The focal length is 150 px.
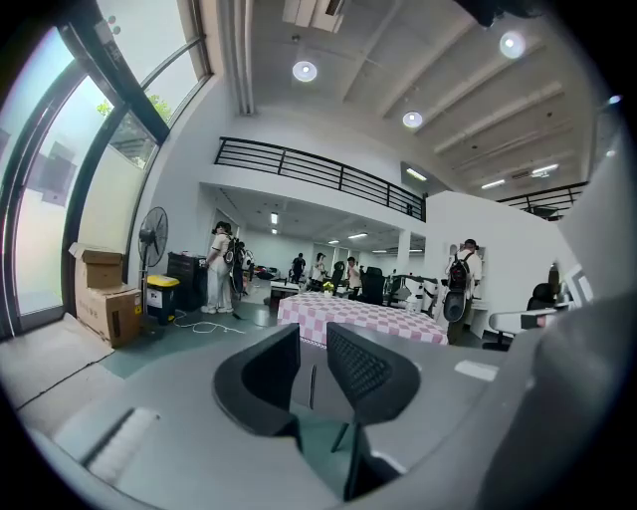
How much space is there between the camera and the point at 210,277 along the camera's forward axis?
2.12m

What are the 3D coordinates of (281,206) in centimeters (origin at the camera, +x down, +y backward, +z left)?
(-136.6, -431.0, 98.1)

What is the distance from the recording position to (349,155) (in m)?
3.73

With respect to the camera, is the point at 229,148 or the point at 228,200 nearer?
the point at 229,148

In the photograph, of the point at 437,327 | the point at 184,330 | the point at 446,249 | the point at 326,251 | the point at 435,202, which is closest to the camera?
the point at 437,327

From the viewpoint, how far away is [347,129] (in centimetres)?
369.3

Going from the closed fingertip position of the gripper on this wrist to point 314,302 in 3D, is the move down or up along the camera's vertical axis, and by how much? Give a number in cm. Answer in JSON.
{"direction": "down", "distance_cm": 36.1}

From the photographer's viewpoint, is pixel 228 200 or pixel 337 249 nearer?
pixel 228 200

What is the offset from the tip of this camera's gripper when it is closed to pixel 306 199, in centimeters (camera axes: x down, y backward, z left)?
(-120.8, -305.8, 18.2)

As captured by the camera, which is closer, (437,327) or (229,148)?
(437,327)

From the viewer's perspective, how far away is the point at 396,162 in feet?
13.68

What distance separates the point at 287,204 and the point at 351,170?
203.8 cm

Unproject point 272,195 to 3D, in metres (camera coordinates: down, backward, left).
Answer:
(-1.234, -3.080, 0.909)

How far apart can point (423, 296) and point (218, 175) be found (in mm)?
5546

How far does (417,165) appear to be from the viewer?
418.9 cm

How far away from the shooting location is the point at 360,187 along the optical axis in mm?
3769

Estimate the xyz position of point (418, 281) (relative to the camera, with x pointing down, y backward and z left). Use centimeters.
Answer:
(67.7, -302.9, -242.6)

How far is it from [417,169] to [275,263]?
22.187ft

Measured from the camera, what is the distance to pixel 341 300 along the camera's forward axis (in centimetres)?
141.4

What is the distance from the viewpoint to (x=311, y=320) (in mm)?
1012

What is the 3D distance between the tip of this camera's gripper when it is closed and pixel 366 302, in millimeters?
2736

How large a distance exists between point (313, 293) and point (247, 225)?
5686 mm

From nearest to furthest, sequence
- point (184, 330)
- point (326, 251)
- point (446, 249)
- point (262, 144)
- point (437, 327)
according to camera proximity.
point (437, 327) → point (184, 330) → point (446, 249) → point (262, 144) → point (326, 251)

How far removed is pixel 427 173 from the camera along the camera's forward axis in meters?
4.33

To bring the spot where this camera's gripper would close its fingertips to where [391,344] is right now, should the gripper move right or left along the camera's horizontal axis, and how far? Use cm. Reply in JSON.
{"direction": "right", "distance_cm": 3.2}

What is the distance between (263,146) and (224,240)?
2639 millimetres

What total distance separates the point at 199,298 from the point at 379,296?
3.25 m
